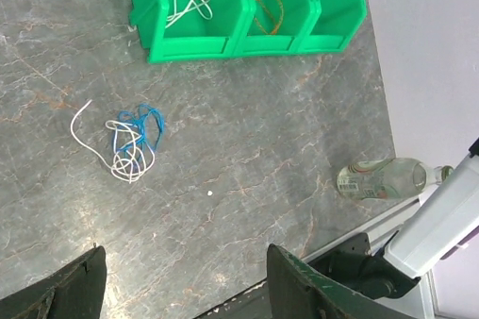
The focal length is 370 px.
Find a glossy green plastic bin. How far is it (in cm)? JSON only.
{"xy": [169, 46], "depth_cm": 42.2}
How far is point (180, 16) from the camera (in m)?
0.459
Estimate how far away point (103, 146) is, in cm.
42.3
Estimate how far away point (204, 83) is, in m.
0.496
